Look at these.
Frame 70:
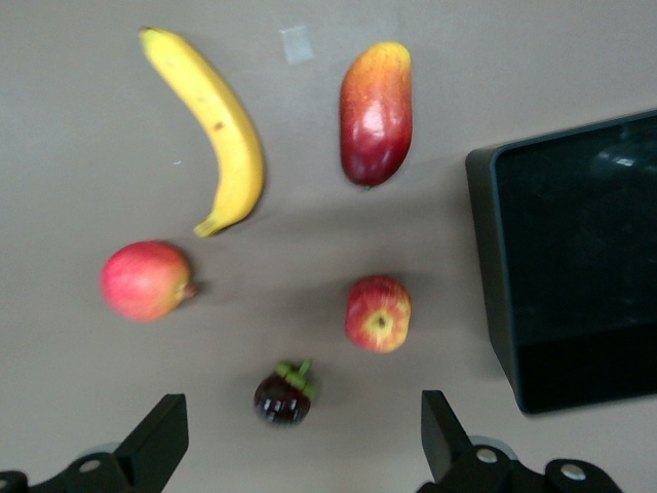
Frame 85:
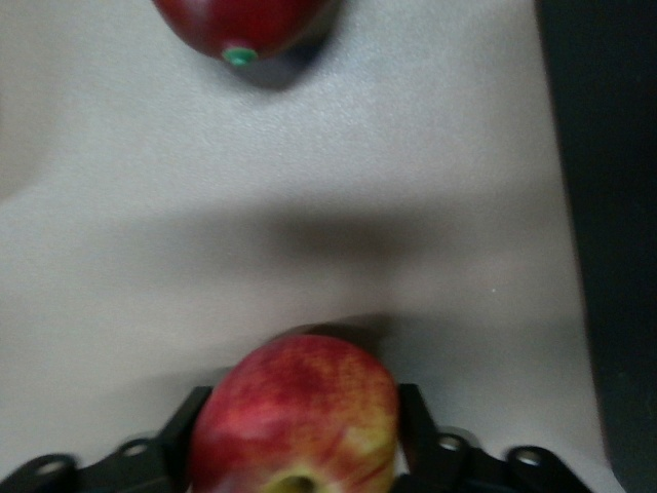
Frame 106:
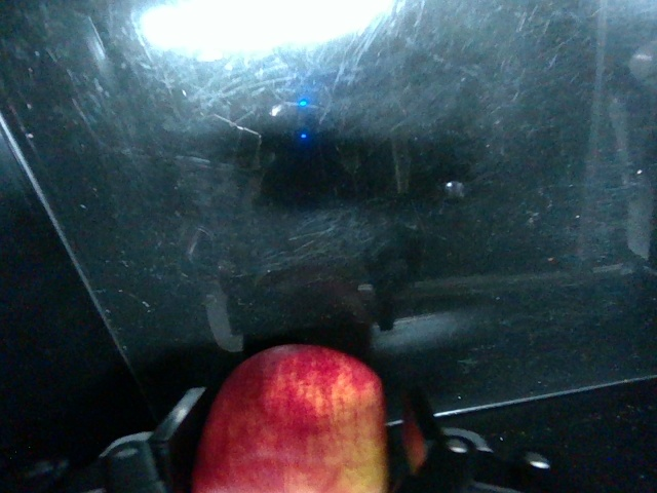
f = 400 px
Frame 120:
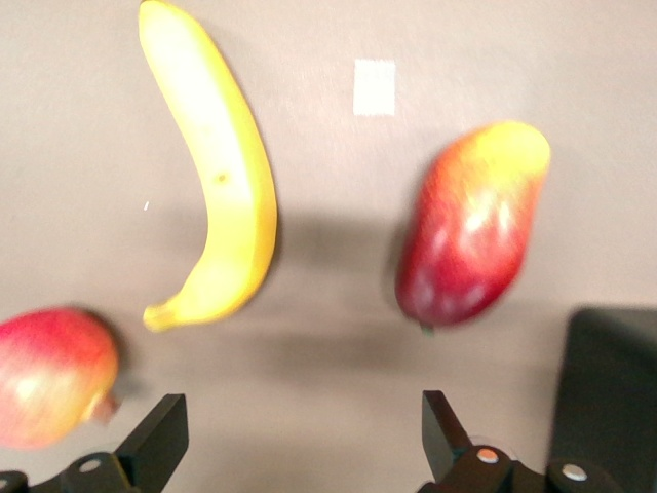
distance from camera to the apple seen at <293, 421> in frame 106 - 5 in
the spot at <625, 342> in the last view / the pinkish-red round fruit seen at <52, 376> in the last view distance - 12 in
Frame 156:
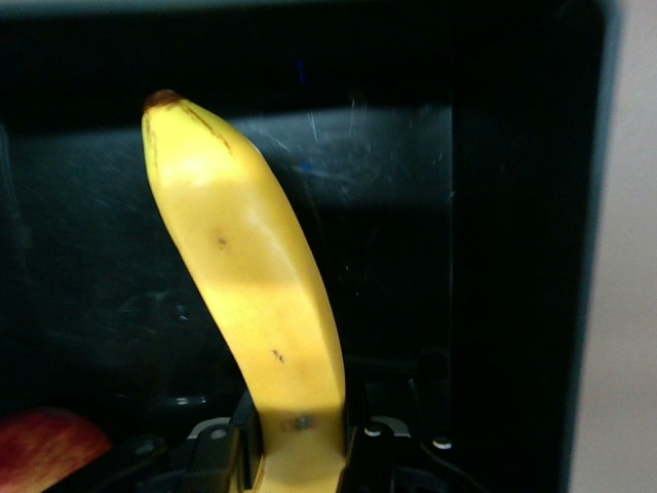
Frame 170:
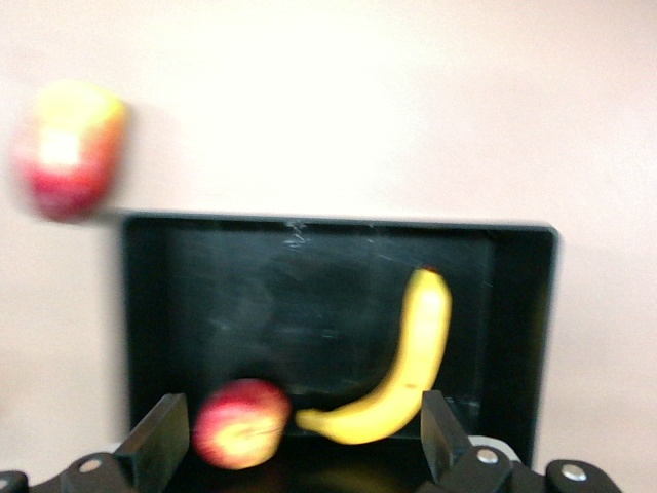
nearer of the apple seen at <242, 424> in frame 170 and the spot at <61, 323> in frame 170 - the apple seen at <242, 424> in frame 170
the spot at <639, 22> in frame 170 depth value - 14 in
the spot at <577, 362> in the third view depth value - 7 in
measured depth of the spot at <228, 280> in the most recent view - 16 in
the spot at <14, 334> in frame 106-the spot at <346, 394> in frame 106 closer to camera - the spot at <346, 394> in frame 106
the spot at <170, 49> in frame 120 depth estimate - 8 in
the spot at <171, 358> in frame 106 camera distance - 7 in
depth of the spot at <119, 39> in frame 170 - 14 in
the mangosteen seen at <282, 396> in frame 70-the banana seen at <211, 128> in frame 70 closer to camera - the banana
